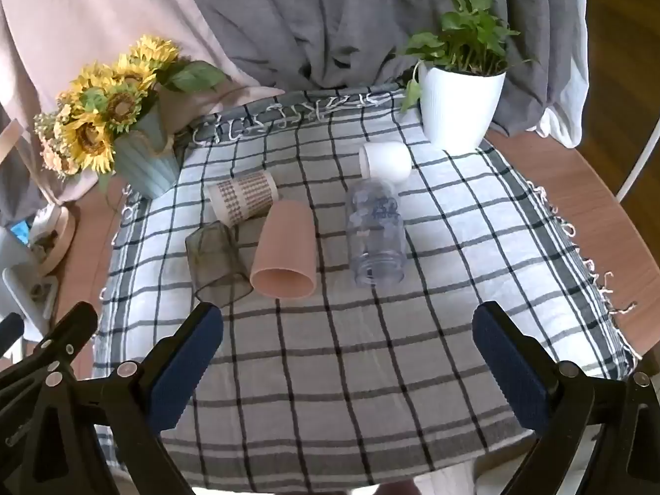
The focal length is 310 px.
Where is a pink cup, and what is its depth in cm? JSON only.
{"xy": [286, 255], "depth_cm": 31.5}
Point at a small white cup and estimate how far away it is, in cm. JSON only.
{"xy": [382, 161], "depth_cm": 40.4}
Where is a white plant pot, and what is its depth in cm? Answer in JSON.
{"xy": [459, 103], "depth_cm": 40.2}
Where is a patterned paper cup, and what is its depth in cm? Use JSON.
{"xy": [237, 199], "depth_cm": 39.1}
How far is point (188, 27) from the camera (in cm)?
41.2
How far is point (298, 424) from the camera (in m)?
0.258
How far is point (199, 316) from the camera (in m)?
0.090
